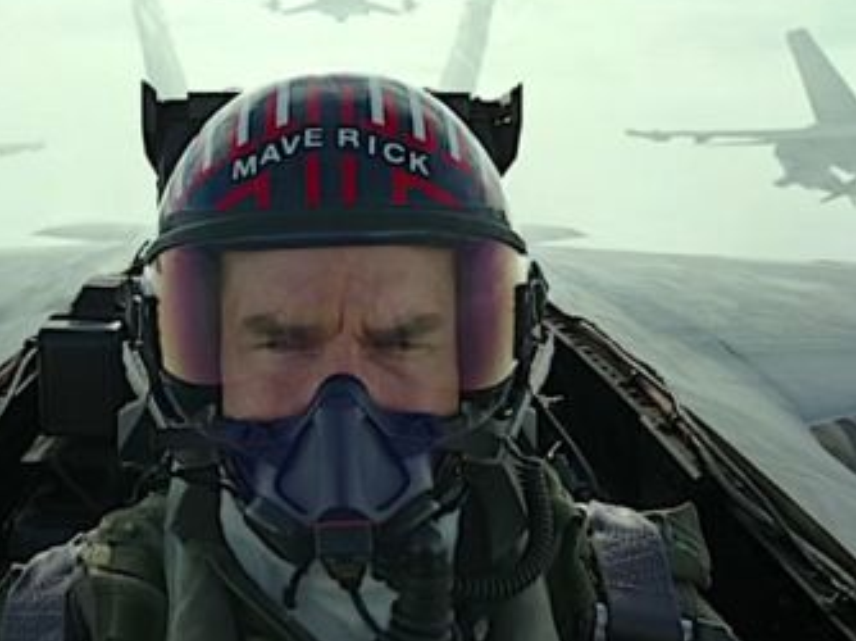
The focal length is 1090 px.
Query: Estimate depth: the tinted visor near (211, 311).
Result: approximately 0.772 m
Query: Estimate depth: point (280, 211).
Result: approximately 0.747 m
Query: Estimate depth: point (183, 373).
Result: approximately 0.777 m
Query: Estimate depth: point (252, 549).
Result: approximately 0.721 m
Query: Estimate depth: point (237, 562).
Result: approximately 0.714 m
